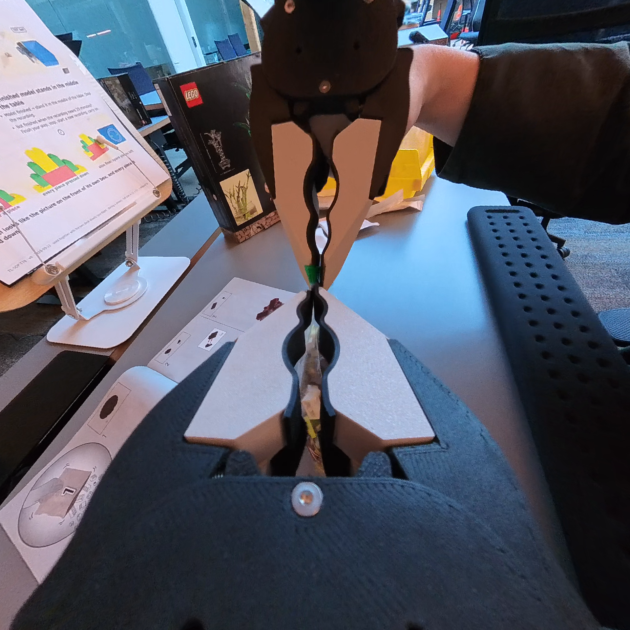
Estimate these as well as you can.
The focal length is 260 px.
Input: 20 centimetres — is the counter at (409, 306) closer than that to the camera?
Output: Nope
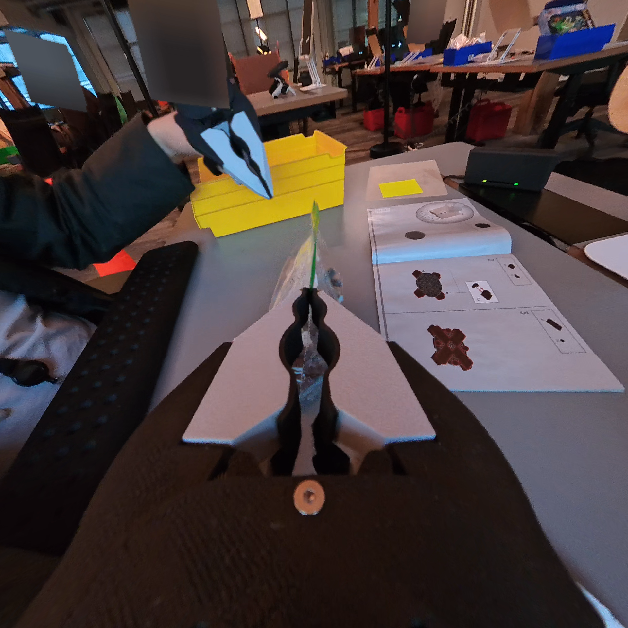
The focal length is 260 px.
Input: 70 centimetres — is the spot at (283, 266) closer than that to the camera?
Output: Yep
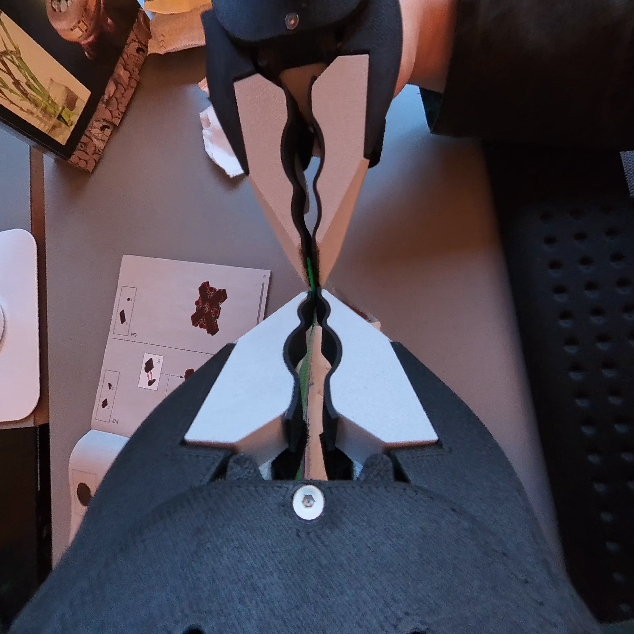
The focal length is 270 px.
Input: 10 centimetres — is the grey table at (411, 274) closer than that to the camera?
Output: Nope
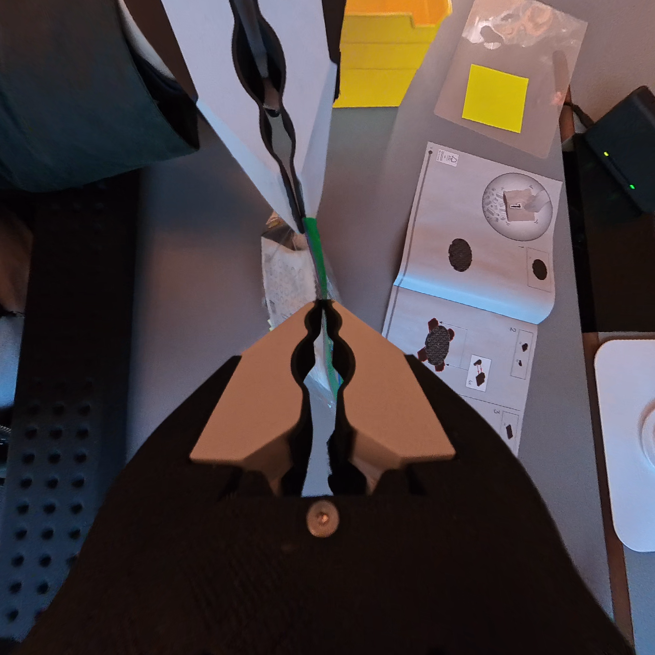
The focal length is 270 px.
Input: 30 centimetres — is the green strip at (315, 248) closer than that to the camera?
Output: Yep
